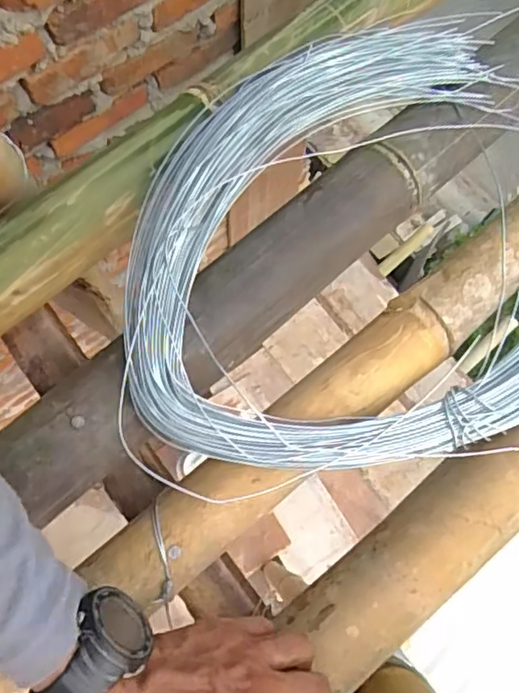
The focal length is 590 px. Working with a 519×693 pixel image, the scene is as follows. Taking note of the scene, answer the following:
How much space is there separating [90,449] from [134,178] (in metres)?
0.222

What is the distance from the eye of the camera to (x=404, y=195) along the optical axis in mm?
491

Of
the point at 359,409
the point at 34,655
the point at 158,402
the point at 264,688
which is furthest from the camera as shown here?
the point at 359,409

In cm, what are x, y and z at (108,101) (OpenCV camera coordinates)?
(-26.0, -42.1, 98.8)

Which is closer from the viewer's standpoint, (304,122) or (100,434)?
(100,434)

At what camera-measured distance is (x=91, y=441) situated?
41.9 centimetres

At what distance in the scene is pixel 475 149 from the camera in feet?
1.703

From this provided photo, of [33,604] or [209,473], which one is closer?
[33,604]

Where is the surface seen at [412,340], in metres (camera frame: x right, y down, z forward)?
(0.117, -0.005, 0.458)

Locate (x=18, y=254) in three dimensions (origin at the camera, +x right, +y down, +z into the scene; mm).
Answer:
(-190, -73, 461)

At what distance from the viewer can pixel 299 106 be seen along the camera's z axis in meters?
0.470

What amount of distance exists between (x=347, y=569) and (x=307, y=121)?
0.342 m

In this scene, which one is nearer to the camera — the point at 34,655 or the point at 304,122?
the point at 34,655

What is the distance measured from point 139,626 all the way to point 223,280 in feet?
0.785

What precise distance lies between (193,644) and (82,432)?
15.5cm

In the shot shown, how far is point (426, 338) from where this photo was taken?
1.515ft

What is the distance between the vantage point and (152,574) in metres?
0.421

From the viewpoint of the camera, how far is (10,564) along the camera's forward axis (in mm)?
293

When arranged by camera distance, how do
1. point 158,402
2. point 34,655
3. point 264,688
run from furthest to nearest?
point 158,402 → point 264,688 → point 34,655

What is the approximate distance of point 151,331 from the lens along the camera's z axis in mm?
407

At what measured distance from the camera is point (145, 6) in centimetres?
86.3

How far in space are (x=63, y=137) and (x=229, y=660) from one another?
89.0 cm

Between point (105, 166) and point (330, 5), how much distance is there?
0.258m
